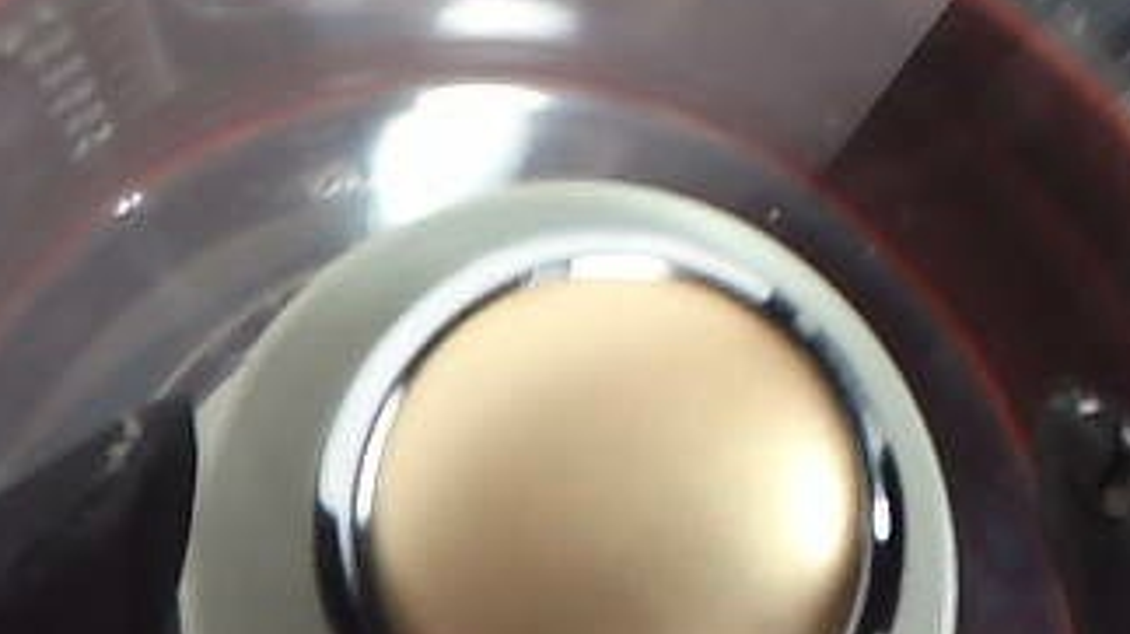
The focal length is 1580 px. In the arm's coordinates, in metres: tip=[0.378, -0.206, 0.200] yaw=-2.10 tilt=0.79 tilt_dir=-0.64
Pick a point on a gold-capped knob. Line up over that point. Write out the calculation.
Gold-capped knob: at (620, 471)
Going straight down, the gripper lands at: (619, 442)
Gap right in the picture ≈ 0.000 m
Gap up in the picture ≈ -0.004 m
Picture right, in the arm's axes = (cos(yaw), sin(yaw)) = (cos(-2.10), sin(-2.10)) = (-0.505, -0.863)
Picture up, in the arm's axes = (-sin(yaw), cos(yaw)) = (0.863, -0.505)
Move = gap right × picture right + gap up × picture up = 0.000 × (-0.505, -0.863) + (-0.004) × (0.863, -0.505) = (-0.003, 0.002) m
Goal = tip + move = (0.378, -0.206) + (-0.003, 0.002) = (0.375, -0.204) m
Length of the move = √((-0.003)² + 0.002²) = 0.004 m
Lined up already (within 0.02 m)? 0.004 < 0.02, so yes
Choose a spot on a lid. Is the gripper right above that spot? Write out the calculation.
Lid: at (320, 40)
Going straight down, the gripper lands at: (619, 442)
Gap right in the picture ≈ -0.035 m
Gap up in the picture ≈ 0.074 m
Picture right, in the arm's axes = (cos(yaw), sin(yaw)) = (cos(-2.10), sin(-2.10)) = (-0.505, -0.863)
Picture up, in the arm's axes = (-sin(yaw), cos(yaw)) = (0.863, -0.505)
Move = gap right × picture right + gap up × picture up = -0.035 × (-0.505, -0.863) + 0.074 × (0.863, -0.505) = (0.082, -0.007) m
Goal = tip + move = (0.378, -0.206) + (0.082, -0.007) = (0.460, -0.213) m
Length of the move = √(0.082² + (-0.007)²) = 0.082 m
Lined up (within 0.02 m)? 0.082 ≥ 0.02, so no
